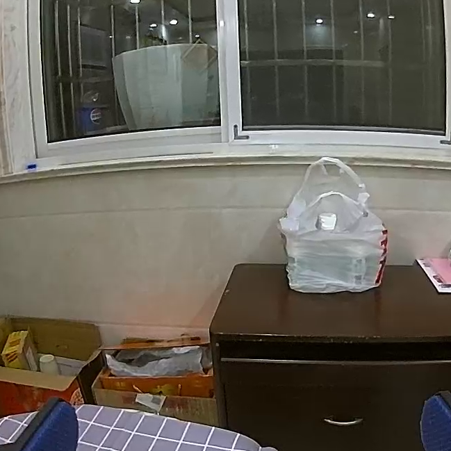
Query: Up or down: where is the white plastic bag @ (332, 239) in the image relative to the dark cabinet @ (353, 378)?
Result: up
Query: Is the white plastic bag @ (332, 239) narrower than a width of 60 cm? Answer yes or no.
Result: yes
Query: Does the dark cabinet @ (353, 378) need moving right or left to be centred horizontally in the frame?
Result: left
